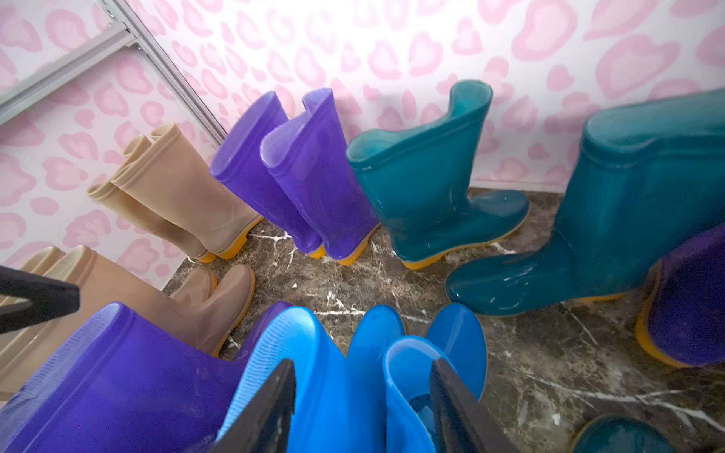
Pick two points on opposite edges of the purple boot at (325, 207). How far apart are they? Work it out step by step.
Real size ~ 26.6 cm
Endpoints: (294, 118), (346, 265)
Size in the image = sqrt((346 - 294)**2 + (265 - 118)**2) = 156 px
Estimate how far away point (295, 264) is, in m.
0.558
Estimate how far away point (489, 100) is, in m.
0.245
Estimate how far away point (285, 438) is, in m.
0.084
